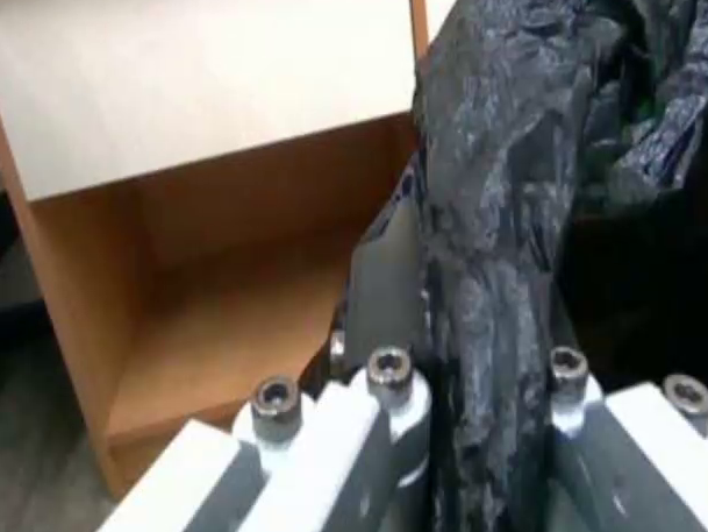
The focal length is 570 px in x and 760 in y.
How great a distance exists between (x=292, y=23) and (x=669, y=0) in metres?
0.385

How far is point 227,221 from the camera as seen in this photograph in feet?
2.864

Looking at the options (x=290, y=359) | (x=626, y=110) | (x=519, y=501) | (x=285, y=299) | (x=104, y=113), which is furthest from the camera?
(x=285, y=299)

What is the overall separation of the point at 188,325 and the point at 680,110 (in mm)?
678

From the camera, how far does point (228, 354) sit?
69.2cm

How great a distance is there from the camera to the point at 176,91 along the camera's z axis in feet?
1.643

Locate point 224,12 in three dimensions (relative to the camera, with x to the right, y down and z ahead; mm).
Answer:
(-109, -161, 482)

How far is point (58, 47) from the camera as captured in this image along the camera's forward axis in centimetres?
48.0

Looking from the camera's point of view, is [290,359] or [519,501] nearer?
[519,501]

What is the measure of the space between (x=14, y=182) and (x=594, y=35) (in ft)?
1.729

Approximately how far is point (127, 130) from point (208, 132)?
0.070 m

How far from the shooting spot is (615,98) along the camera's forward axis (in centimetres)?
13.9

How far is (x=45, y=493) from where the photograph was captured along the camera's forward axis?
0.678m

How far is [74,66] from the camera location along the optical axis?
48.6 centimetres

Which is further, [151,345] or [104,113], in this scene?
[151,345]

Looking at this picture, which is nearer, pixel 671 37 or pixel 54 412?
pixel 671 37

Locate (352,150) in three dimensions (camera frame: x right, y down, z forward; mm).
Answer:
(-1, -130, 856)

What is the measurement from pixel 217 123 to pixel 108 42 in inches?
3.95

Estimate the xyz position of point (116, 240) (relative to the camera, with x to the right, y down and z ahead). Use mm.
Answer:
(-295, -24, 723)

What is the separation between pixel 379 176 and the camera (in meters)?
0.876

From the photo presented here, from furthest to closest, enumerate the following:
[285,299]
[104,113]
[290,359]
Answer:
1. [285,299]
2. [290,359]
3. [104,113]

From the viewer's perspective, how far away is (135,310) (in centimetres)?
75.5

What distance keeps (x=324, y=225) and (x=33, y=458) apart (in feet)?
1.459
